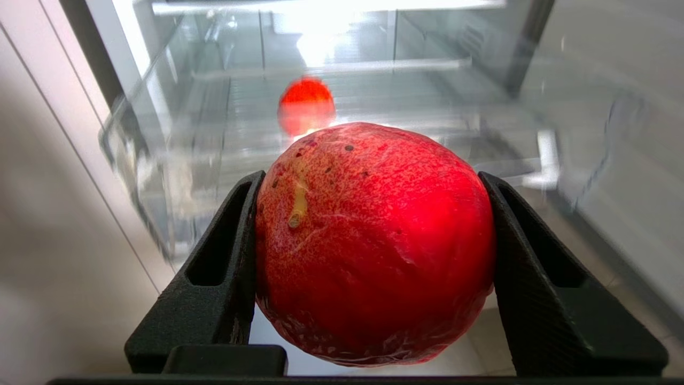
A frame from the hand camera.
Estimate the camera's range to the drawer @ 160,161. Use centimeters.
33.2 cm.
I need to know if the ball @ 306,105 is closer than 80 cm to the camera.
Yes.
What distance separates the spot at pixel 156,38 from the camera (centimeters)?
42.3 cm.
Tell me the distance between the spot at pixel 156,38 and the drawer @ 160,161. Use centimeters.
19.3 cm.
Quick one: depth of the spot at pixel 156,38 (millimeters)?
423 mm.
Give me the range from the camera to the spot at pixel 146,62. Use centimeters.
42.9 cm.
